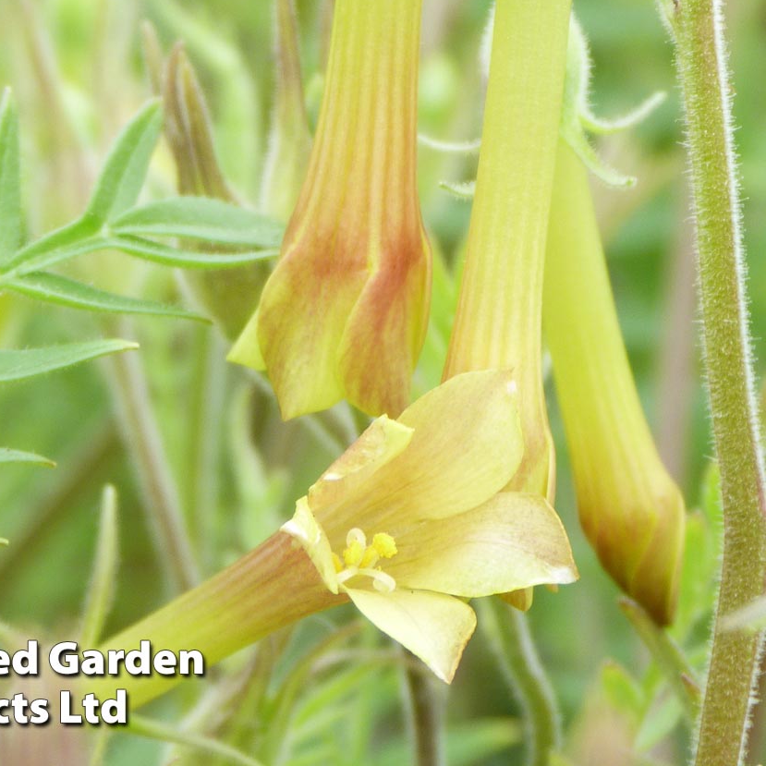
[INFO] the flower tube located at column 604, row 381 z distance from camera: 5.1 in
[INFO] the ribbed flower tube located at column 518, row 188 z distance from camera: 4.7 in
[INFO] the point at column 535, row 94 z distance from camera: 4.7 in
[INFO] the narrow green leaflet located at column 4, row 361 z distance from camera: 4.9 in
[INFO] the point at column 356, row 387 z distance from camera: 4.7 in
